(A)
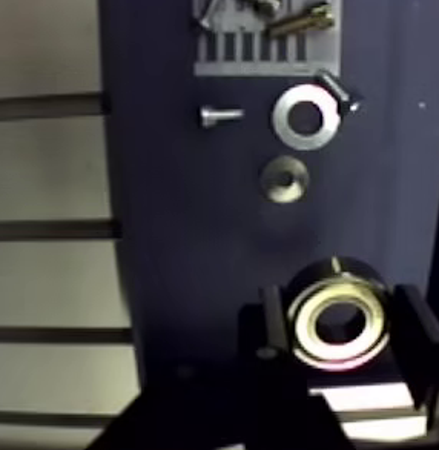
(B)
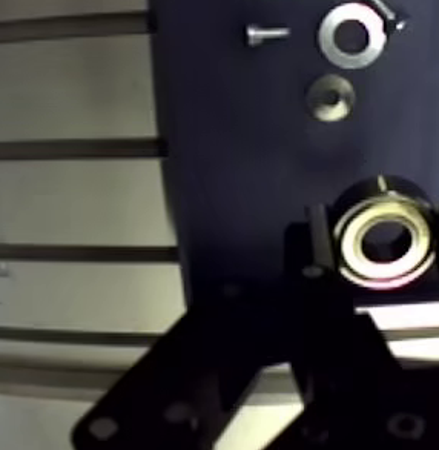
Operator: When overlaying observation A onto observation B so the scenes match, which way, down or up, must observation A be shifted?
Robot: Up
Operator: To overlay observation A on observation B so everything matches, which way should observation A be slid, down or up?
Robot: Up
